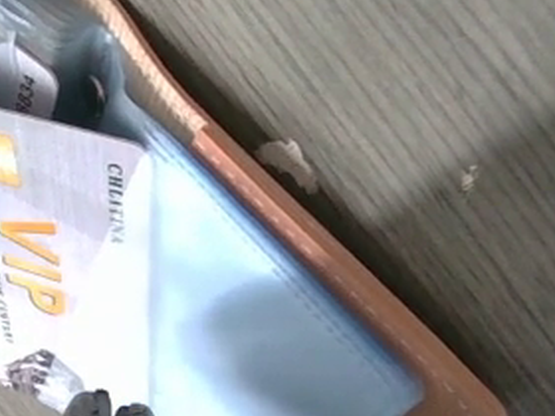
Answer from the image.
- Estimate the camera's range to the spot at pixel <520, 90>.
A: 6.9cm
B: 4.9cm
C: 9.8cm
- C: 9.8cm
- Range to the spot at pixel <443, 351>?
A: 11.7cm
B: 6.5cm
- A: 11.7cm
- Which is at a greater distance from the camera, the spot at pixel <272, 353> or the spot at pixel <421, 161>?
A: the spot at pixel <272, 353>
B: the spot at pixel <421, 161>
- A: the spot at pixel <272, 353>
- Depth to the spot at pixel <290, 377>, please.
A: 6.1cm
B: 13.2cm
C: 1.3cm
D: 2.8cm
- B: 13.2cm
- The spot at pixel <421, 161> and the spot at pixel <431, 343>: distance?
- 2.5cm.
- distance from the spot at pixel <520, 90> to the spot at pixel <290, 377>?
A: 2.7cm
B: 1.3cm
C: 0.6cm
D: 5.6cm
- D: 5.6cm
